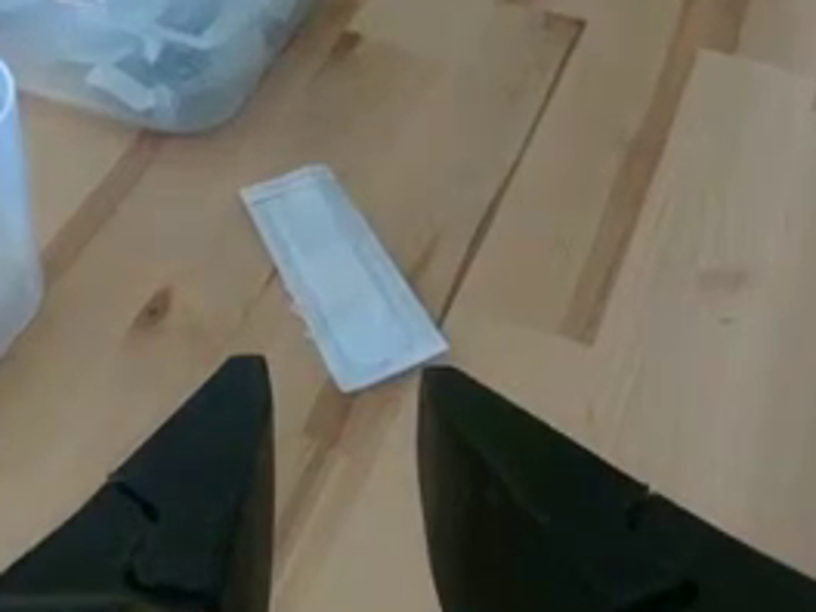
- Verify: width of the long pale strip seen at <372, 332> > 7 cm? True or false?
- False
